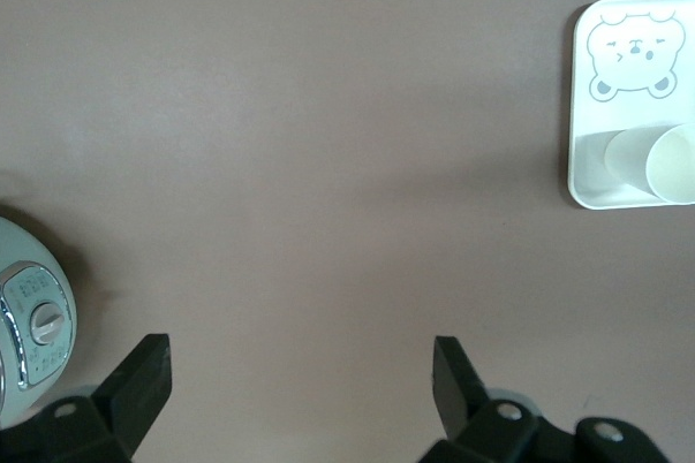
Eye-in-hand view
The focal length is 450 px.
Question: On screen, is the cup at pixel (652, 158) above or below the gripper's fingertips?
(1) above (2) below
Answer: (1) above

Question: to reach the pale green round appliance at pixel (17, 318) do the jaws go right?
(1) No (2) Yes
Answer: (1) No

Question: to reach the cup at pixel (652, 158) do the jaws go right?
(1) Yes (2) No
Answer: (1) Yes

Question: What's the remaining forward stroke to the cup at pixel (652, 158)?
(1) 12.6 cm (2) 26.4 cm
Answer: (2) 26.4 cm

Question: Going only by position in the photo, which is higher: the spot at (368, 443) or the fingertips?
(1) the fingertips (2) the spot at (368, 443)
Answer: (1) the fingertips

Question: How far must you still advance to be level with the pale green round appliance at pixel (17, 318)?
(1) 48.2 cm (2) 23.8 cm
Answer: (2) 23.8 cm

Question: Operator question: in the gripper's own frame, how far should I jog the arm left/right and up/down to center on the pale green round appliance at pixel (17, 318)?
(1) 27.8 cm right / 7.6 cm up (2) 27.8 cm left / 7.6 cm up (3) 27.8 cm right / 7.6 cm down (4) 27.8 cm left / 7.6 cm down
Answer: (4) 27.8 cm left / 7.6 cm down

